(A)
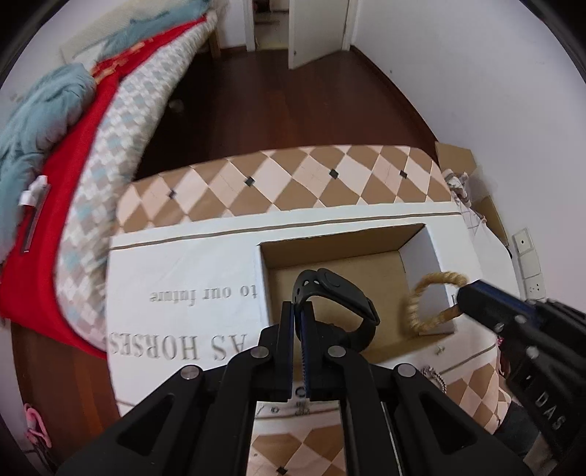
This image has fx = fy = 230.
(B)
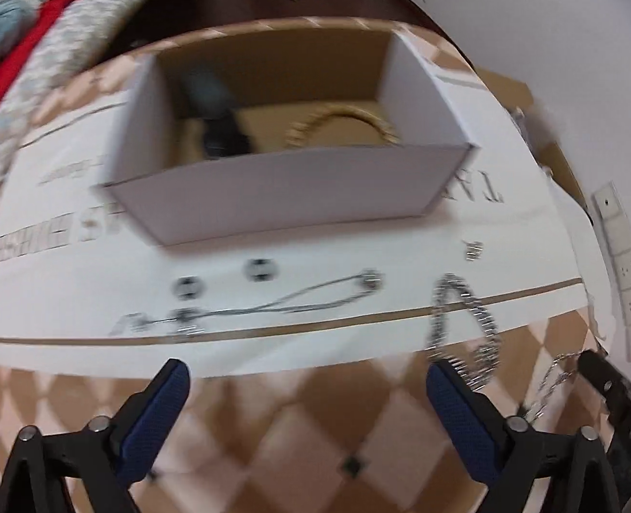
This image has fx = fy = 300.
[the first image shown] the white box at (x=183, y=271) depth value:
0.26 m.
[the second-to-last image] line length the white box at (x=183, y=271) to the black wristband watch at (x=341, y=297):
0.21 m.
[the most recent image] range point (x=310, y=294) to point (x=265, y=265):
0.03 m.
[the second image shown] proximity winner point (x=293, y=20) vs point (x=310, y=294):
Point (x=310, y=294).
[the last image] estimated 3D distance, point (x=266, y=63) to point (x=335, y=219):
0.13 m.
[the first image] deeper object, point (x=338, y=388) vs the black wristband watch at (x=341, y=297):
The black wristband watch at (x=341, y=297).
